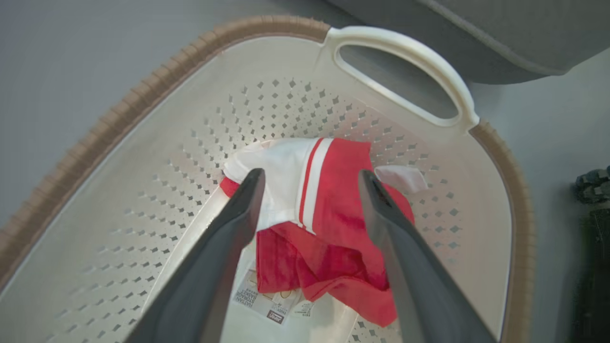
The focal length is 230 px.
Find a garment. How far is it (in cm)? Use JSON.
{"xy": [318, 255], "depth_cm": 20.7}
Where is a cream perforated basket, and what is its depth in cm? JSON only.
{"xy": [259, 84], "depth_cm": 17.7}
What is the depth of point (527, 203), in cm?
14.3
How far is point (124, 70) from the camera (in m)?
0.276
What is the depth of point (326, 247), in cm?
20.0
